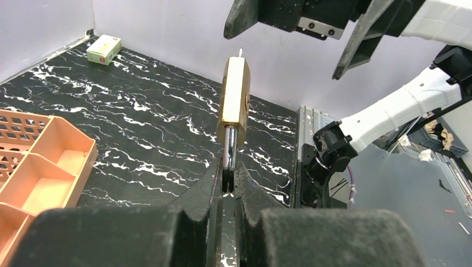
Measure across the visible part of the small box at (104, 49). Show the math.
True size: about 6.8 cm
Edges: (94, 42), (114, 57)
Size in the image = sqrt((114 - 94)^2 + (57 - 42)^2) = 25 px
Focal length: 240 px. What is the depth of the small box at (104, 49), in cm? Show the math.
Distance from the camera = focal length * true size / size in the image = 240 * 6.8 / 25 = 65.3 cm
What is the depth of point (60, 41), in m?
0.69
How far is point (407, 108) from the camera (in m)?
0.43
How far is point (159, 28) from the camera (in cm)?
74.5
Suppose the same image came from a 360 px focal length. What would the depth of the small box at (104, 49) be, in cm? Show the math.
Distance from the camera = focal length * true size / size in the image = 360 * 6.8 / 25 = 97.9 cm
